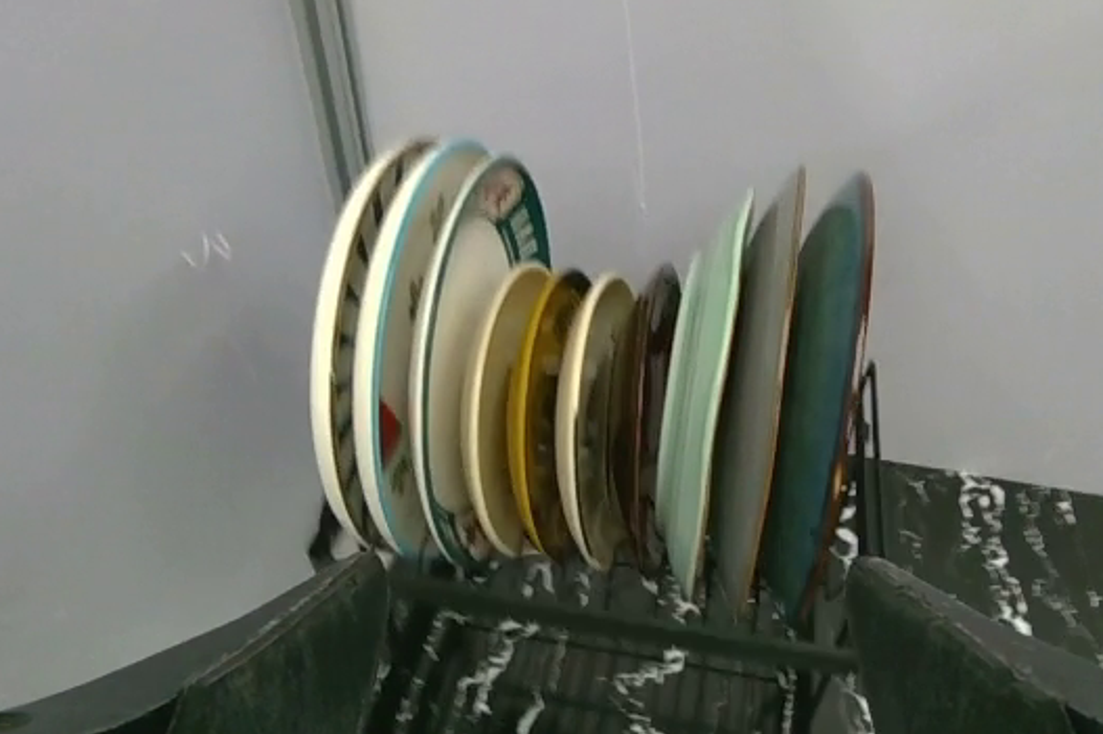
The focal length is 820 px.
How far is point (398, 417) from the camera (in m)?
0.333
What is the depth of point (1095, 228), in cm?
60.0
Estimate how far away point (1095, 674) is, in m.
0.091
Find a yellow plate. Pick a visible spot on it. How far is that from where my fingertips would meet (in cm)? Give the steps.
Where the fingertips would meet: pixel (622, 582), depth ≈ 14.9 cm
Yellow plate: pixel (534, 383), depth ≈ 35.8 cm
Ahead = object depth - fingertip depth = 35.8 - 14.9 = 20.9 cm
Right of the fingertips ≈ -4.1 cm
Down from the fingertips ≈ -6.0 cm
Straight-line distance = √(ahead² + right² + down²) = √(20.9² + (-4.1)² + (-6.0)²) = 22.1 cm
